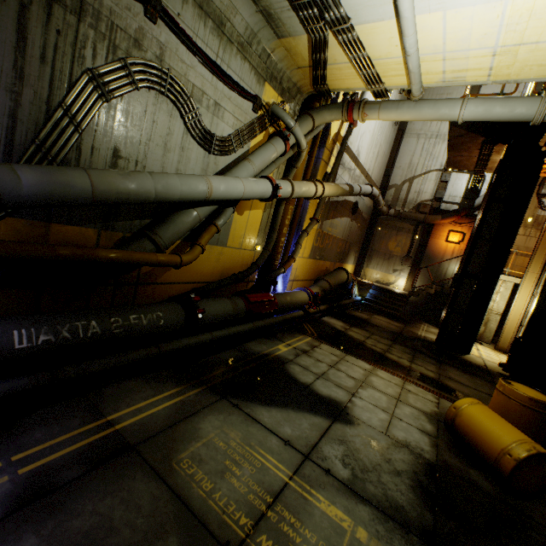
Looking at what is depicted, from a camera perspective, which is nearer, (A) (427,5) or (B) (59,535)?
(B) (59,535)

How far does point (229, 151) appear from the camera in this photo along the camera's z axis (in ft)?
22.2

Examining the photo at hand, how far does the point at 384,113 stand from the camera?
7617mm

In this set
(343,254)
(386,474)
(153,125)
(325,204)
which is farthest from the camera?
(343,254)

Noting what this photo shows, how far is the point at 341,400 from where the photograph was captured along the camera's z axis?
5141mm

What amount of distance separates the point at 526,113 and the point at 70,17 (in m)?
8.75

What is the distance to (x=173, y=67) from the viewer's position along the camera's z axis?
5145 millimetres

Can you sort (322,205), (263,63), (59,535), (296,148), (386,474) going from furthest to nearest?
(322,205)
(296,148)
(263,63)
(386,474)
(59,535)

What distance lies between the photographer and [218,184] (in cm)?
531

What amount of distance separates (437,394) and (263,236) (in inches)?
254

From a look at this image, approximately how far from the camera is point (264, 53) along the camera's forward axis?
6.79 meters

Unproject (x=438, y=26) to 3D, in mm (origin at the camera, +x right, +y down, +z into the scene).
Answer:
(3087, -4594, 5078)

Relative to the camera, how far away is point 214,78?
233 inches

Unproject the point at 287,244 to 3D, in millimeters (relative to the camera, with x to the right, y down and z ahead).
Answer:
(594, -1137, 10859)

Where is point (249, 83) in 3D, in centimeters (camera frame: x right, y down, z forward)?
(-58, -469, 674)

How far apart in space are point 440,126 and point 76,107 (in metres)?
19.7

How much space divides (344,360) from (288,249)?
515 centimetres

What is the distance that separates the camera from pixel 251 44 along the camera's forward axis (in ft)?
21.1

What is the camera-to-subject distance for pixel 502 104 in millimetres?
6227

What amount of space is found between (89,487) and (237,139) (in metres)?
6.92

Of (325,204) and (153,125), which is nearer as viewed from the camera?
(153,125)

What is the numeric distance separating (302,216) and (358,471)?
30.1 feet

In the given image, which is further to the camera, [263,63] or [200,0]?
[263,63]
